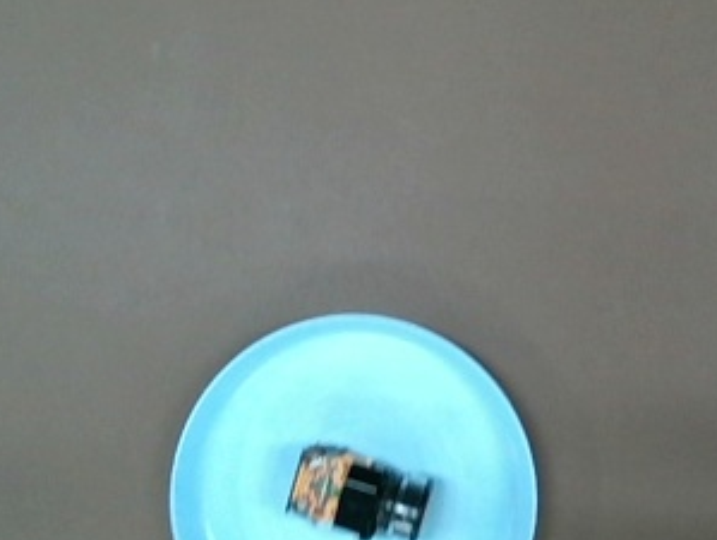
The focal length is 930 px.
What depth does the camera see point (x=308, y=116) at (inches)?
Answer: 19.8
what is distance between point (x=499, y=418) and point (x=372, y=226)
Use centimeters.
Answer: 12.0
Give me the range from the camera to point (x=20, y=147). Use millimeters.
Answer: 529
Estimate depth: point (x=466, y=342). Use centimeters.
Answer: 48.6
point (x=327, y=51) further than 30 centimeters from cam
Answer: Yes
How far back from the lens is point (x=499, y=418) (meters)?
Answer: 0.472
